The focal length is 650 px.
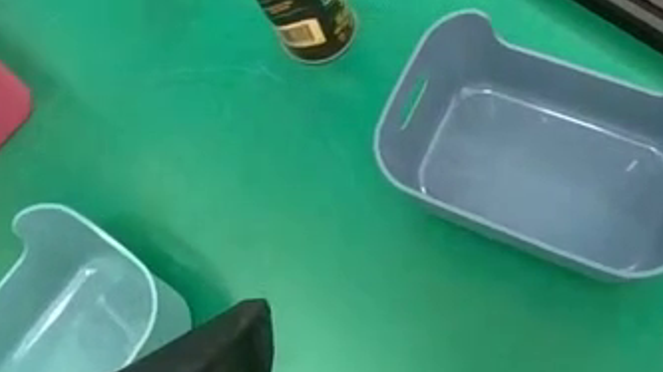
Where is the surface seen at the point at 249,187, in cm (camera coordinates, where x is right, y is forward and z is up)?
(-4.7, 39.6, -0.2)

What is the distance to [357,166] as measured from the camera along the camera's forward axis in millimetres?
383

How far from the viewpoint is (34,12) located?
1.608ft

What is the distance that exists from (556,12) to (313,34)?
147 millimetres

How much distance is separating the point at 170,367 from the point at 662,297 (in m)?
0.300

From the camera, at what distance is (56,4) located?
48.8 cm

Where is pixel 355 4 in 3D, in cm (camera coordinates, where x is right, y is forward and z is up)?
(1.7, 42.3, 11.6)

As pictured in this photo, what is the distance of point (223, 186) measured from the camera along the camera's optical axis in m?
0.401

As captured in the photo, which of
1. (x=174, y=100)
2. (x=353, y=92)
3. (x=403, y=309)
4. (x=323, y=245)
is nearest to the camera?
(x=403, y=309)

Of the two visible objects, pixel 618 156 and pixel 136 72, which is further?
pixel 136 72

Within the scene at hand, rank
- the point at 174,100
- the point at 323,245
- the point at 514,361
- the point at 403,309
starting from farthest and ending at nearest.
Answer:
the point at 174,100 > the point at 323,245 > the point at 403,309 > the point at 514,361

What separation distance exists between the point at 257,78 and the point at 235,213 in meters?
0.090

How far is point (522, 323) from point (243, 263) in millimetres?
161

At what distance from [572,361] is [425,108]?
6.05 inches

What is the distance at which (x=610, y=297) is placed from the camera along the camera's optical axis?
318 millimetres

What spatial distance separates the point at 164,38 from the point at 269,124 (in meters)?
0.103

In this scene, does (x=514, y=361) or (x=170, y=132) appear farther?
(x=170, y=132)

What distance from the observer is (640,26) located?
354 millimetres

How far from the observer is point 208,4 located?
0.454 metres

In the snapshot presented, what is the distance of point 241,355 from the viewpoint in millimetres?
89

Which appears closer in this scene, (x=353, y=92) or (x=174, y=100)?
(x=353, y=92)

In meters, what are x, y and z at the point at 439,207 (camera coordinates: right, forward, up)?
(0.052, 0.304, -0.010)

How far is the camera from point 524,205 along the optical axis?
343 millimetres
